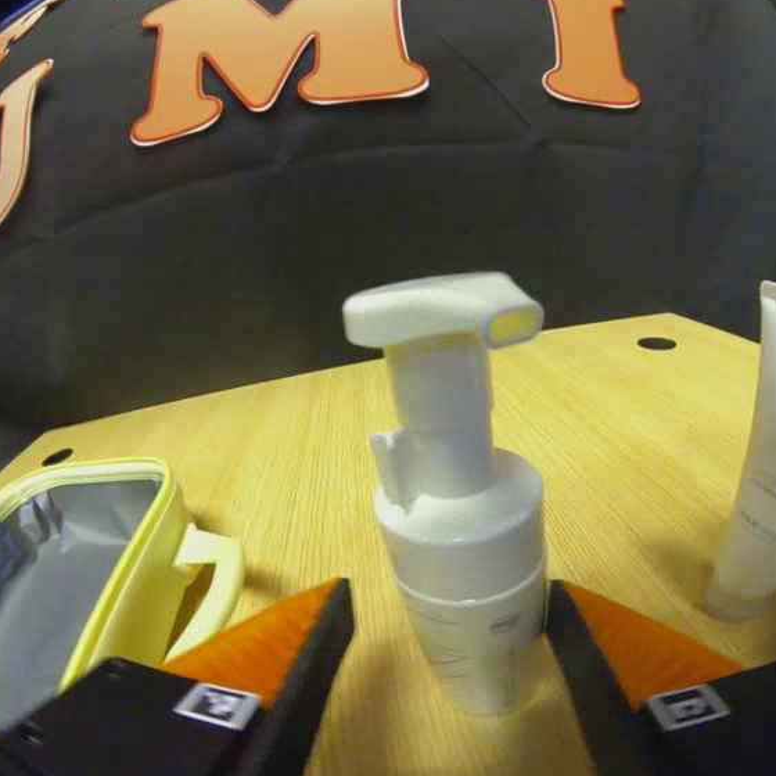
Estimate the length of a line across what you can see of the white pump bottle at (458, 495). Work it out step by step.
Real size ~ 4.1 cm
Opposite edges: (375, 506), (542, 486)
Size in the image = sqrt((542 - 375)**2 + (506 - 486)**2) = 168 px
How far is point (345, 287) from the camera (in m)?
0.567
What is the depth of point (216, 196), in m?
0.447
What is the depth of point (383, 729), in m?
0.152
